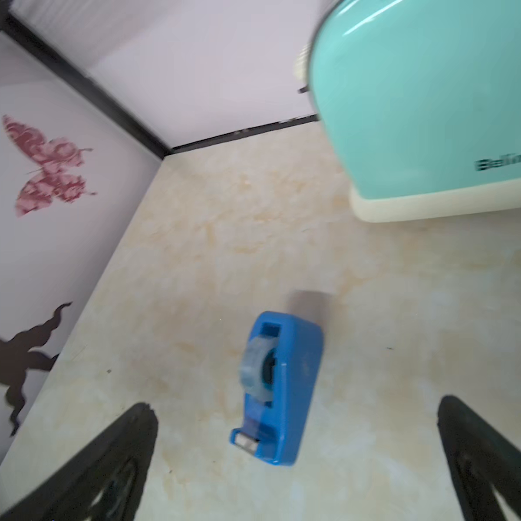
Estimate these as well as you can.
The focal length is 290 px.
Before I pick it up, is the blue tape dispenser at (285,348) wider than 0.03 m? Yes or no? Yes
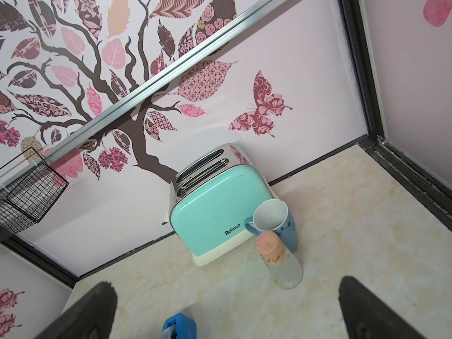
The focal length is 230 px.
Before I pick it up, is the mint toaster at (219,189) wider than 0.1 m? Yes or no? Yes
